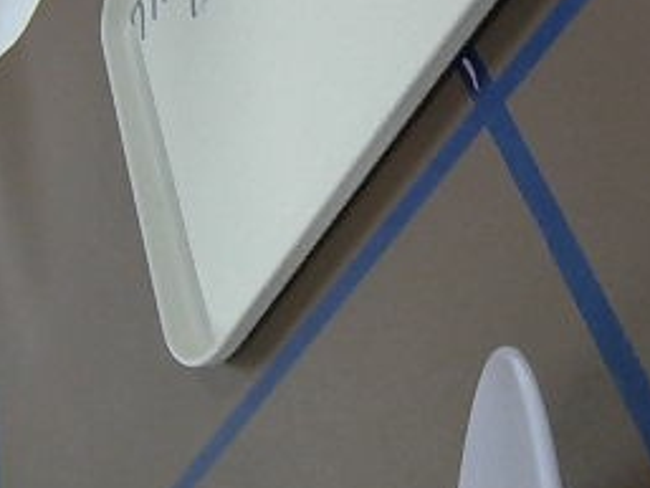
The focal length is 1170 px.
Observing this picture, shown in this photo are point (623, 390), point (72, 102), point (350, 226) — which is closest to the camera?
point (623, 390)

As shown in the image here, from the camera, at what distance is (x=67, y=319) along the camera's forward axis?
0.634 metres

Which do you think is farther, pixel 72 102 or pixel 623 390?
pixel 72 102

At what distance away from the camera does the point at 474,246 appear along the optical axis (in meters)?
0.368

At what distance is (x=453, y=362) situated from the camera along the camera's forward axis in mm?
367

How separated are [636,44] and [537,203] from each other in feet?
0.184

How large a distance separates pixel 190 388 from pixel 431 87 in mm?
186

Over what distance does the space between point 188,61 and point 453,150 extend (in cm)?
21.9

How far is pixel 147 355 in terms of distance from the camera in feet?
1.794

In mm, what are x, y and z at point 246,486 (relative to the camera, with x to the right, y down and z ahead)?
(-29, 91, 455)

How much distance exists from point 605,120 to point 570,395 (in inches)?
3.12

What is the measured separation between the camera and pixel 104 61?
2.176 feet

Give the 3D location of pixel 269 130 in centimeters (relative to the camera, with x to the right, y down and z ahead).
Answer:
(-2.3, -4.7, 48.7)

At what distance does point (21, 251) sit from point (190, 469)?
0.871 feet

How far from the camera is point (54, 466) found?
1.998ft

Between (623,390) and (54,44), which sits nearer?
(623,390)

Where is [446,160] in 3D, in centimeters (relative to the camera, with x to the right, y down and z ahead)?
(4.0, -2.8, 38.7)

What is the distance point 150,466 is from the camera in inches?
20.61

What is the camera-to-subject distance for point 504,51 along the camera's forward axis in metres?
0.372

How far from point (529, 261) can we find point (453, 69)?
0.082 m

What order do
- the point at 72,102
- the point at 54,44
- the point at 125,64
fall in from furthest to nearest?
the point at 54,44 → the point at 72,102 → the point at 125,64

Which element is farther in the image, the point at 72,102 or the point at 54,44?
the point at 54,44

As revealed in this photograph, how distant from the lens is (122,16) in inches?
25.21
